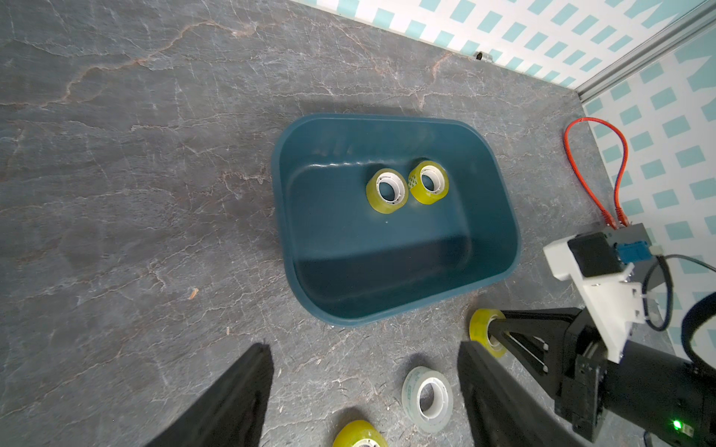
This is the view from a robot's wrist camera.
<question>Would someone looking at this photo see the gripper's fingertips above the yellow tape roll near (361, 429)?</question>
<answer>yes</answer>
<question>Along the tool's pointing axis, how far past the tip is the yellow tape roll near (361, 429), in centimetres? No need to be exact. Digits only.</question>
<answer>5</answer>
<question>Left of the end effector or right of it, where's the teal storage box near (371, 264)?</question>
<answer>right</answer>
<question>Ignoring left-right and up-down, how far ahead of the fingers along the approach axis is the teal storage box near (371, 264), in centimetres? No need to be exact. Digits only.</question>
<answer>15</answer>
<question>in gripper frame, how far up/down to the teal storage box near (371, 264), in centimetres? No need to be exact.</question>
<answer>down by 7</answer>
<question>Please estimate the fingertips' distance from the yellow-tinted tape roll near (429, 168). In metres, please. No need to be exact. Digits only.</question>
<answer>0.26</answer>
